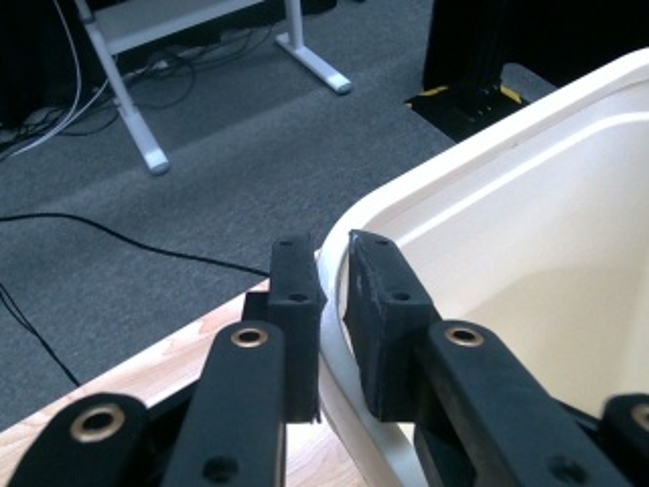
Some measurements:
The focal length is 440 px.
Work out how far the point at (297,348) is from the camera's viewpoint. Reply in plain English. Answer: From the lens, the point at (297,348) is about 3.2 in away.
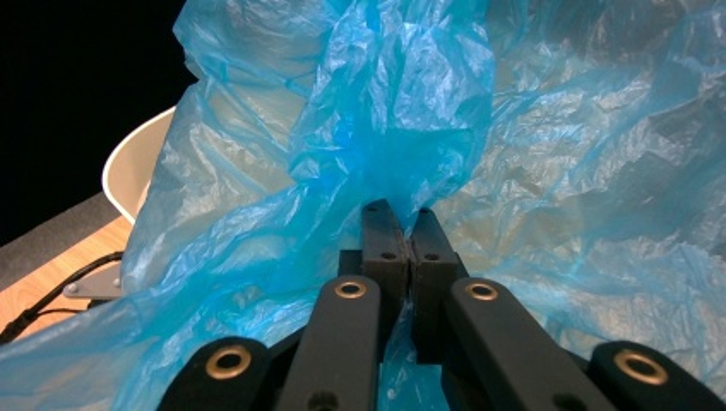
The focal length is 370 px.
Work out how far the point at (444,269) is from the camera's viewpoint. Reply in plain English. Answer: From the lens, the point at (444,269) is about 3.2 in away.
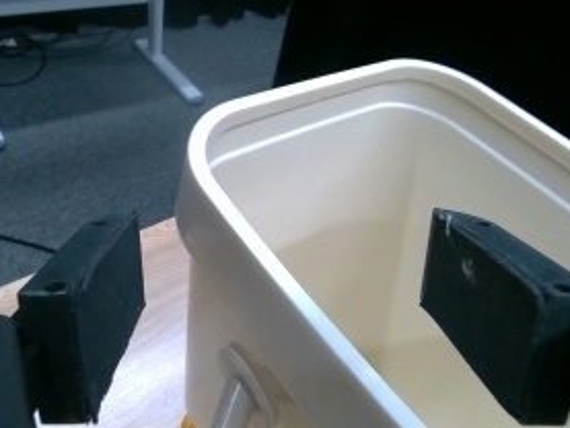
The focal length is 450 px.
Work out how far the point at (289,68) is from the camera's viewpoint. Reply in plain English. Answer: From the lens, the point at (289,68) is about 62.2 in away.
